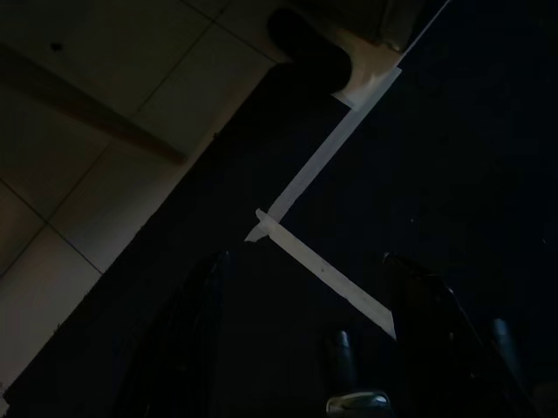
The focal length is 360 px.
1. Estimate the distance from the camera to pixel (386, 207). Answer in centimeters.
56.4 centimetres
2. What distance separates pixel (229, 240) from pixel (406, 45)? Answer in centimeters.
42.9 centimetres
3. Estimate the camera's range to pixel (375, 16). Answer in centimeters.
54.0 centimetres
4. Find the distance between pixel (187, 210) and pixel (386, 207). Answer in centimeters.
32.8 centimetres
5. What's the camera's distance to pixel (187, 210)? Answer in centimeters.
60.2 centimetres
